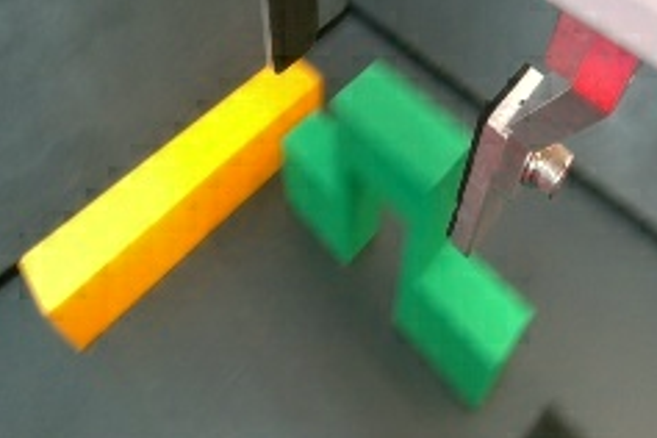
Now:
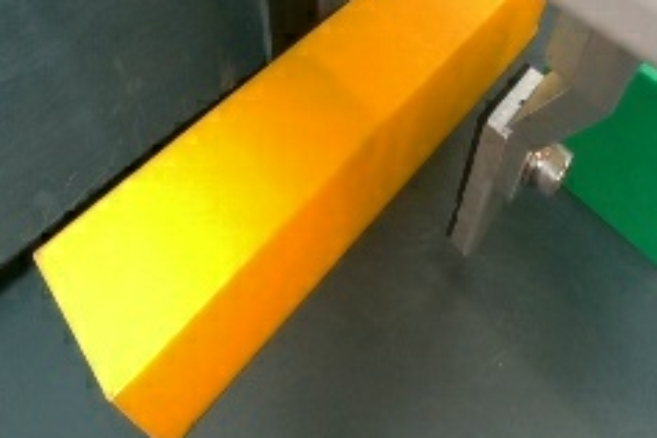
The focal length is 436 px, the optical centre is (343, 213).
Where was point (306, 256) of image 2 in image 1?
[154, 255]
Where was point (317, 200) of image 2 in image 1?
[152, 228]
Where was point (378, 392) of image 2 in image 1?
[190, 323]
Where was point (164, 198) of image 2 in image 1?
[80, 228]
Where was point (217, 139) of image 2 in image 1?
[109, 200]
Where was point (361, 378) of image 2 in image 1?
[183, 316]
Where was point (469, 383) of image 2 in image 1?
[237, 318]
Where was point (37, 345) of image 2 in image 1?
[25, 303]
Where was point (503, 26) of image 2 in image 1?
[282, 127]
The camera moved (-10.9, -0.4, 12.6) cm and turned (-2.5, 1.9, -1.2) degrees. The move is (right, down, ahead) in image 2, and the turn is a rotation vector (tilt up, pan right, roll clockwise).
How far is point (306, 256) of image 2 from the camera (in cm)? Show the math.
Match in image 1: (154, 255)
Lens distortion: small, but non-square pixels can throw off triangulation
Depth by eye ~ 12.7 cm
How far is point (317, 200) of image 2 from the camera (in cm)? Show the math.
Match in image 1: (152, 228)
Lens distortion: small
Without the rotation = (152, 228) rotated by (2.5, -1.9, 1.2) degrees = (134, 205)
Disparity in x = 134 - 317 = -183 px
Pixels from centre = 134 - 343 = -209 px
Depth = (focal length * move right - pixels from centre * move ahead) / disparity = (436 * (-10.9) - (-209) * 12.6) / (-183) = (-4752.4 - (-2633.4)) / (-183) = -2119 / (-183) = 11.6 cm
